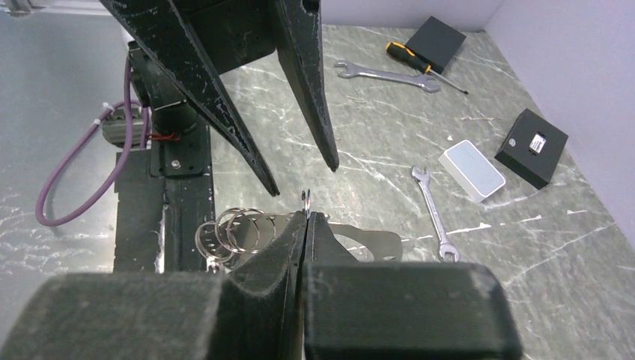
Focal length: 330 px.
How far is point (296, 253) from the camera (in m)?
0.093
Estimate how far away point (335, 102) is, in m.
0.604
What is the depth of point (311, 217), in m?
0.135
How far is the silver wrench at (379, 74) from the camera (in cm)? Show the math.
True size ~ 20.6 cm
Opposite edges: (344, 69), (438, 84)
Apparent size = sqrt((438 - 344)**2 + (84 - 69)**2) = 95 px
Distance = focal length * true size / apparent size = 330 * 20.6 / 95 = 71.6 cm
